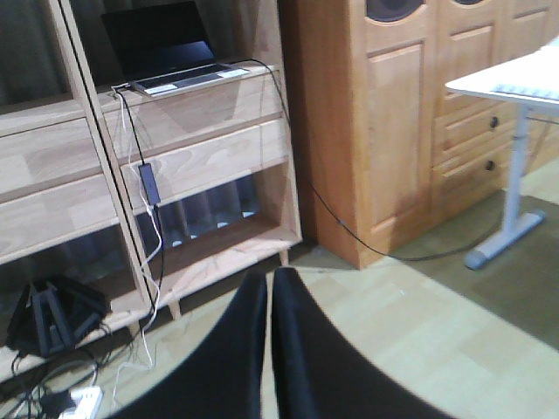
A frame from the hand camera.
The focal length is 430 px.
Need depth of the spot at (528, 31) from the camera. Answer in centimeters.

179 cm or so.

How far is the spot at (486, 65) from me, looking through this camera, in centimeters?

Around 168 cm.

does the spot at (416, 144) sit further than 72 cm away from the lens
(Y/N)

Y.

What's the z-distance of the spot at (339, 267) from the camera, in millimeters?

Its depth is about 1662 mm.

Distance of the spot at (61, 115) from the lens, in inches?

About 43 in from the camera.

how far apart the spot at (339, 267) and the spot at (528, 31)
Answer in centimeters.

My estimate is 124 cm.

